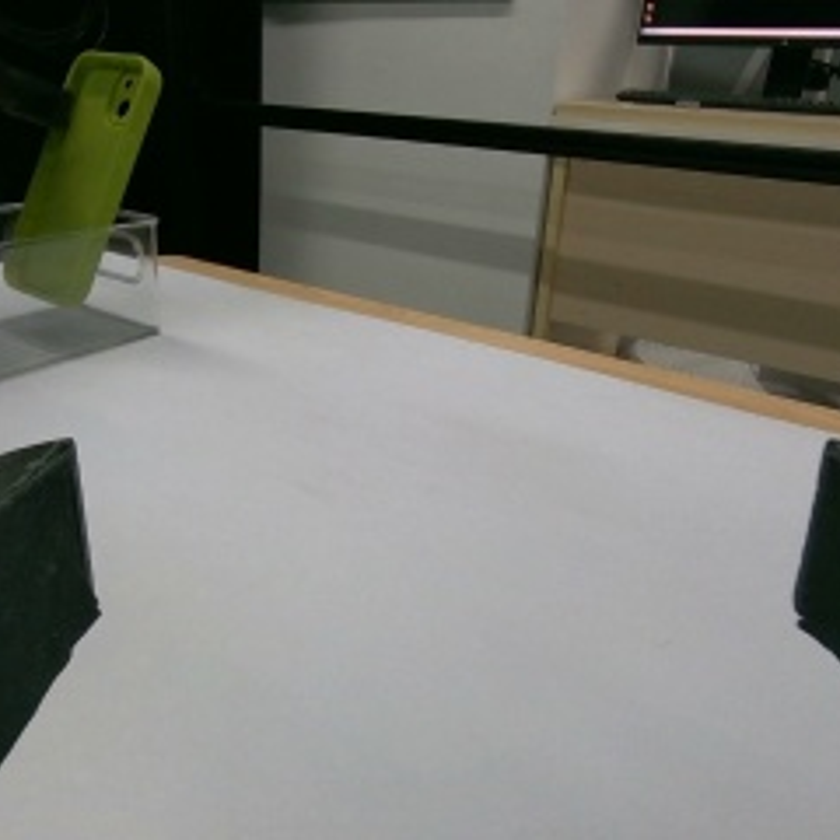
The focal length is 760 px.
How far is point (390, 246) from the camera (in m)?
1.717
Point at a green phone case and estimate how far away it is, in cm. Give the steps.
Position in the image: (113, 82)
Opposite edges: (38, 297), (125, 53)
Apparent size = √((125 - 38)² + (297 - 53)²) = 259 px
Actual size ≈ 14.7 cm
Depth = focal length · actual size / apparent size = 760 · 14.7 / 259 = 43.1 cm
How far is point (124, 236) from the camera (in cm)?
45.1
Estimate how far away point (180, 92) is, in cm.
152.6
